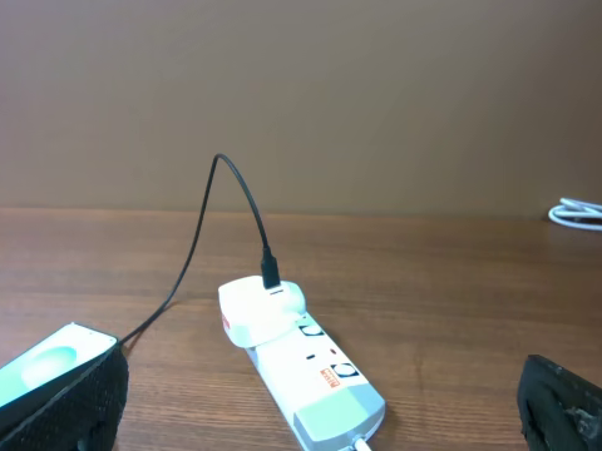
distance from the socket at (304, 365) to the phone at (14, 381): 9.3 in
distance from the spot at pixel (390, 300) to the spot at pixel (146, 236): 14.1 in
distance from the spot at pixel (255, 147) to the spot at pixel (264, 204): 3.7 in
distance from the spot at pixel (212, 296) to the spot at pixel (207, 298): 0.3 in
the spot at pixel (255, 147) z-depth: 24.3 in
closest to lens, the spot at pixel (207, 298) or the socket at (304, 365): the socket at (304, 365)
